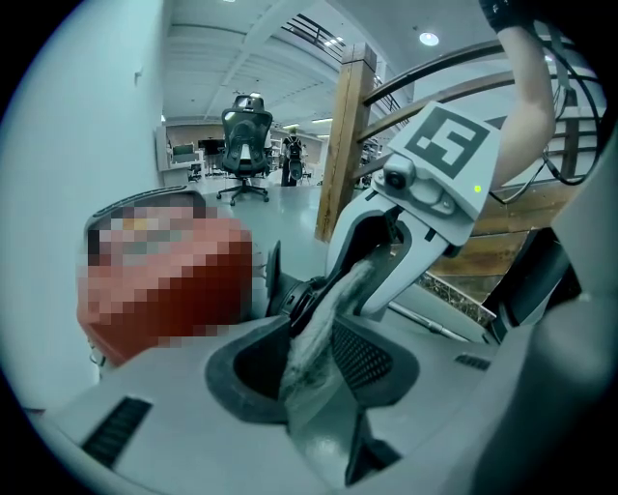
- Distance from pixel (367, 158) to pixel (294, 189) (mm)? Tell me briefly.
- A string stretched from pixel (294, 189) to pixel (367, 158) would measure 3282mm.
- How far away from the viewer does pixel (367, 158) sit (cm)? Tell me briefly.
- Seen from the camera, pixel (367, 158) lies at a depth of 422.8cm.
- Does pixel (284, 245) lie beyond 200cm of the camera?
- No.
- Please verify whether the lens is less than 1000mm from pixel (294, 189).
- No.
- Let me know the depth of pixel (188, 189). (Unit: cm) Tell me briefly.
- Measured from the camera, pixel (188, 189) is 12.6cm away.
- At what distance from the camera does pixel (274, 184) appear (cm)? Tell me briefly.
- Relative to the camera, pixel (274, 184) sits at a depth of 346.2cm.
